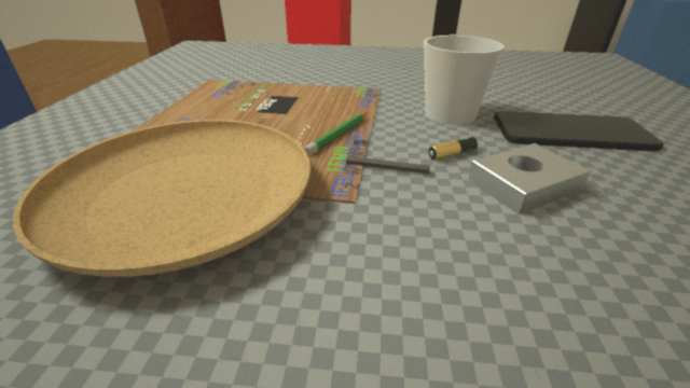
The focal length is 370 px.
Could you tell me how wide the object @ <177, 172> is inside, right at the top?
roughly 197 mm

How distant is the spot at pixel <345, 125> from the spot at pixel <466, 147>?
roughly 127 mm

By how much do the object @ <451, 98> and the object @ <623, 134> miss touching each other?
roughly 20 mm

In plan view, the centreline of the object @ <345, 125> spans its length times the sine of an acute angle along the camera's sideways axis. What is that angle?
roughly 32°

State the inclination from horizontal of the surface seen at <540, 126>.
roughly 0°

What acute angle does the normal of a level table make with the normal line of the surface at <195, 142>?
roughly 23°

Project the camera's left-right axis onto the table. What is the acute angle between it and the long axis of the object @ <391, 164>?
roughly 13°

